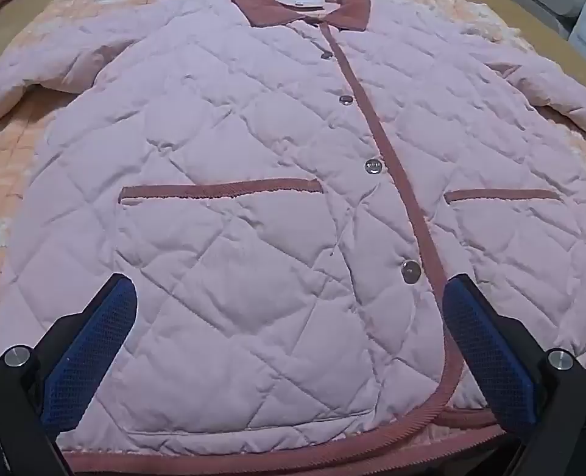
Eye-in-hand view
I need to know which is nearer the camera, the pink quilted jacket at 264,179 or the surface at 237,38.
pink quilted jacket at 264,179
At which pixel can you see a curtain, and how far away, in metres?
not in frame
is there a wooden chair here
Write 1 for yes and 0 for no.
0
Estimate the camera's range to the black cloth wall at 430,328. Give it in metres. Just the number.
not in view
